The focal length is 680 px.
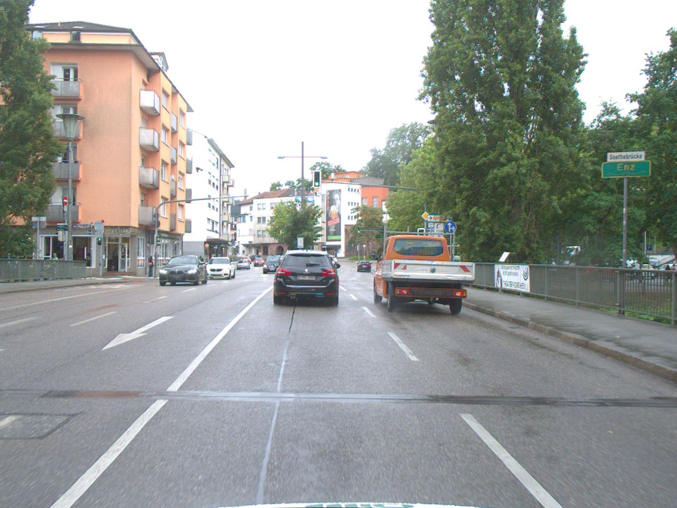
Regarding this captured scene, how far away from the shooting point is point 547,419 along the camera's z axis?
632 centimetres

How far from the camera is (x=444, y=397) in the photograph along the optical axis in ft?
23.7

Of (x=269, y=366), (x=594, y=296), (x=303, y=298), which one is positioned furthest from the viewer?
(x=303, y=298)

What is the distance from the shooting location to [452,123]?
1483 inches

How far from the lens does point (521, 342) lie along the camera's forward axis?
36.7 ft

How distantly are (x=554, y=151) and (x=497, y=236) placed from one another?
5379 mm

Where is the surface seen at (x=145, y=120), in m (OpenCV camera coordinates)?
(-15.69, -10.30, 55.12)

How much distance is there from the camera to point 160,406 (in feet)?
21.0

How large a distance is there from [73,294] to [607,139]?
31083mm

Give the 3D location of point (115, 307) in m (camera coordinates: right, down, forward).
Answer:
(-5.33, 1.22, 16.23)

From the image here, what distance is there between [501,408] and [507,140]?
31.4 m

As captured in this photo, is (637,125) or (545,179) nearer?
(545,179)

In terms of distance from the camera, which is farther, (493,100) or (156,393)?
(493,100)

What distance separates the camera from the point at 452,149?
38.5 metres

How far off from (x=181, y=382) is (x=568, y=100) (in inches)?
1400

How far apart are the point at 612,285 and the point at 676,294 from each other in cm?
283

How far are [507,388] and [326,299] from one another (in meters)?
12.1

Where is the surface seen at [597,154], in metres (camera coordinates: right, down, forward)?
(14.57, -5.35, 38.73)

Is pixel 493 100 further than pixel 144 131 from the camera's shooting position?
No

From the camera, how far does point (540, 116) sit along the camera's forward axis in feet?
122

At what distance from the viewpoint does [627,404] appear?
7037 mm

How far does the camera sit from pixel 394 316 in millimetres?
15310

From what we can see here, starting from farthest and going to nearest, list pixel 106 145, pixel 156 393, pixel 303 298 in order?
pixel 106 145 > pixel 303 298 > pixel 156 393
